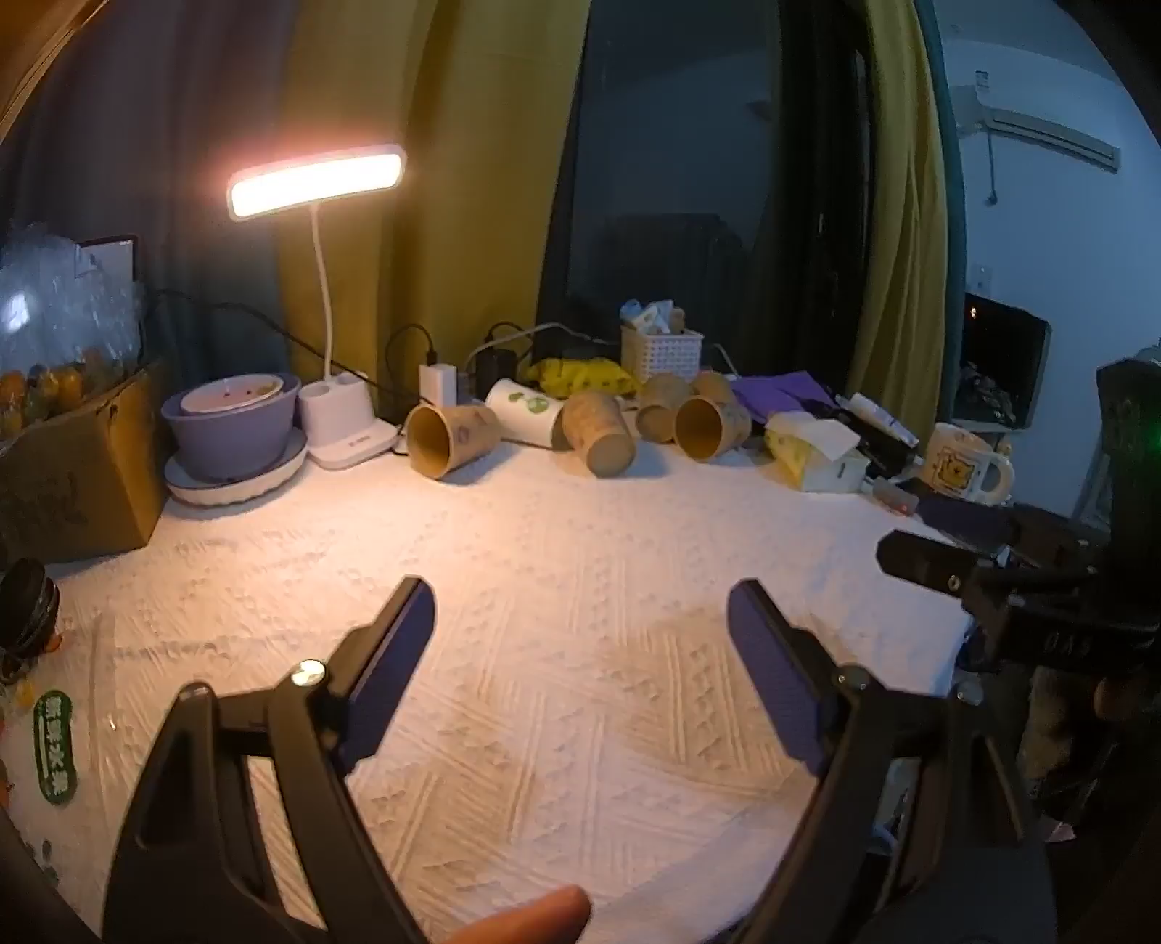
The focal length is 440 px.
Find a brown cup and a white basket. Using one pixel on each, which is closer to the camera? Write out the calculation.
Brown cup: pixel (461, 430), depth ≈ 41.3 cm
White basket: pixel (646, 355), depth ≈ 60.4 cm
Compare the depths: 41.3 < 60.4
Answer: brown cup
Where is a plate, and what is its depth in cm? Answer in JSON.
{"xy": [199, 493], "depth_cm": 29.8}
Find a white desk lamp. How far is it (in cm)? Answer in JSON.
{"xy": [345, 434], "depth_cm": 45.7}
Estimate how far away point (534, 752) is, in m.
0.182
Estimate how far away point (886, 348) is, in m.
0.930
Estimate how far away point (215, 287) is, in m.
0.345
